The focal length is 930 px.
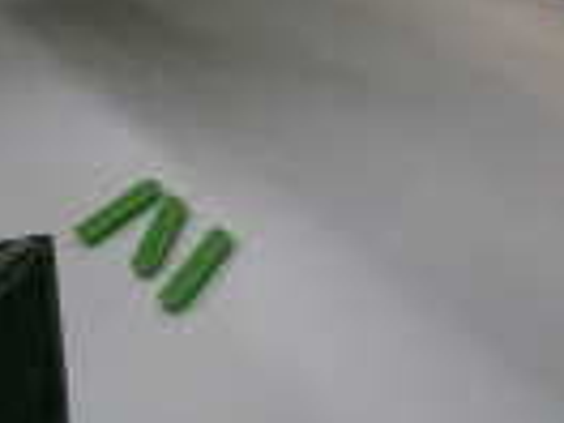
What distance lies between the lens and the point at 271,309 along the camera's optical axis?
22.4cm

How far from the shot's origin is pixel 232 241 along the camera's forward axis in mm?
245

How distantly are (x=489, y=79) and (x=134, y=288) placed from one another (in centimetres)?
12.0

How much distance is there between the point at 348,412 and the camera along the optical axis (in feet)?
0.645

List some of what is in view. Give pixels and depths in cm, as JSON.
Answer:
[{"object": "green sticks", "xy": [155, 245], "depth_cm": 24.7}]

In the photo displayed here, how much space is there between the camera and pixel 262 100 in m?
0.292

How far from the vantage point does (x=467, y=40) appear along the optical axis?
29.2cm

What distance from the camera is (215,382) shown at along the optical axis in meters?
0.211

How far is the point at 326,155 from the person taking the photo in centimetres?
26.4

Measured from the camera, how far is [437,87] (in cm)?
27.7

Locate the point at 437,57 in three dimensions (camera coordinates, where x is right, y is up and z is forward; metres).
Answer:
(0.050, 0.049, 0.289)

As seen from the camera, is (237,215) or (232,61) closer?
(237,215)

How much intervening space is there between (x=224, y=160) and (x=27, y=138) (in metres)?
0.069

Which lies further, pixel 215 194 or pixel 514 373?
pixel 215 194

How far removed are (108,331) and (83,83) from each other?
11.7 cm

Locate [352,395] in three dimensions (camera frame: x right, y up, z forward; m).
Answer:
(0.016, -0.039, 0.200)

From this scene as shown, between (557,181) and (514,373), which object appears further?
(557,181)

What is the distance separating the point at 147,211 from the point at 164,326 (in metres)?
0.045
